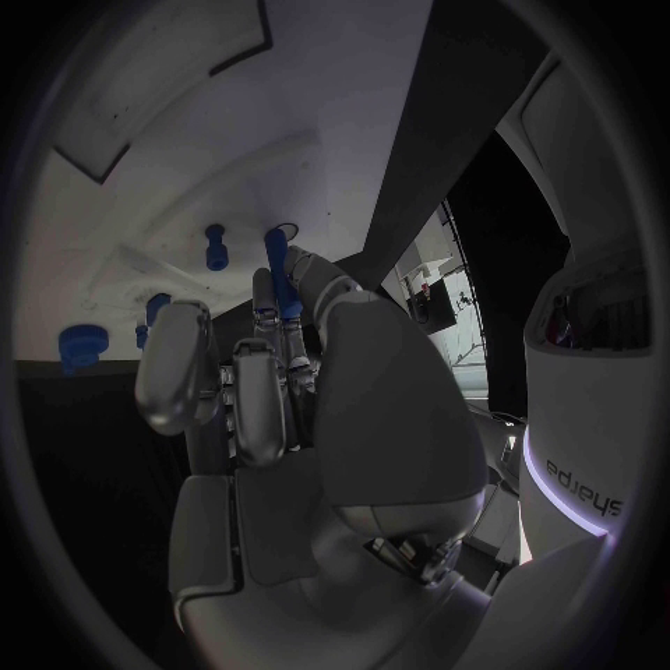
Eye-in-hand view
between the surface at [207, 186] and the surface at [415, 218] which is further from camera the surface at [415, 218]
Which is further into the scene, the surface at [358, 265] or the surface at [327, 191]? the surface at [358, 265]
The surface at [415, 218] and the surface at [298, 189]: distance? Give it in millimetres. about 169 mm
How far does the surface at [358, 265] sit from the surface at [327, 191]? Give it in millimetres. about 179 mm
